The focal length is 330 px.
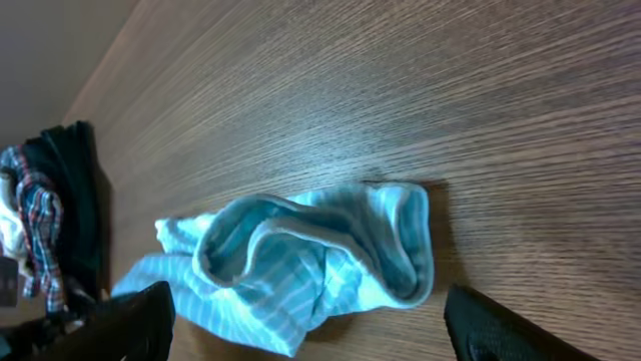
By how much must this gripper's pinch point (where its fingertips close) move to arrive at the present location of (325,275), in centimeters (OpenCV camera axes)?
(0.4, 1.7, 8.0)

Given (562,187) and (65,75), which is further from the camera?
(65,75)

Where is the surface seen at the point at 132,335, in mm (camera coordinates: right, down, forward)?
(-41, 35, 72)

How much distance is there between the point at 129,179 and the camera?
1.348 feet

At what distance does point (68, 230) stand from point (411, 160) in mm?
523

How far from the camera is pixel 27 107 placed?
0.554 metres

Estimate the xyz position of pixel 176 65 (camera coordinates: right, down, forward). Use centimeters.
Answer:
(-13.4, -10.8, 30.7)

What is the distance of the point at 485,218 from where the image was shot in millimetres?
139

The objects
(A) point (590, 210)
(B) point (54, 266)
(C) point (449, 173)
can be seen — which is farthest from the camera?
(B) point (54, 266)

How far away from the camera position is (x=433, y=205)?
154 millimetres

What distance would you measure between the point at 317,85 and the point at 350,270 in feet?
0.354

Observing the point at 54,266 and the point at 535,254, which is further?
the point at 54,266

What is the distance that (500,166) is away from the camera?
134 millimetres

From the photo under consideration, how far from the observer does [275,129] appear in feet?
0.731

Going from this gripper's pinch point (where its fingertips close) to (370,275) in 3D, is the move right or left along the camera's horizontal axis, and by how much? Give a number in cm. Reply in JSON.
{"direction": "right", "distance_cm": 2.5}

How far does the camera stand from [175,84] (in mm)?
311

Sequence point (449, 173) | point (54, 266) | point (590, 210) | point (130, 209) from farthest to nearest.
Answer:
point (54, 266)
point (130, 209)
point (449, 173)
point (590, 210)

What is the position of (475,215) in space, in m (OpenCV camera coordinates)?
(0.069, 0.016, 0.142)

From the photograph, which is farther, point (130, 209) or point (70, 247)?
point (70, 247)

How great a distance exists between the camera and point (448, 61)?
14.5 centimetres

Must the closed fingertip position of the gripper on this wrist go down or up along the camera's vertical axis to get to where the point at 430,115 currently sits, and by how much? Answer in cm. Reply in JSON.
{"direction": "up", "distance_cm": 6.5}

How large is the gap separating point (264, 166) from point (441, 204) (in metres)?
0.128

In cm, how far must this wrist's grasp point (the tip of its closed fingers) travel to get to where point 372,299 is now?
7.5

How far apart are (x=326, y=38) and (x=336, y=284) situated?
0.138 m

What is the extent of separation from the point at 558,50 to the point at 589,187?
0.168 feet

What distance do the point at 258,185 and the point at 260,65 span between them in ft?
0.278

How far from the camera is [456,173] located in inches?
5.76
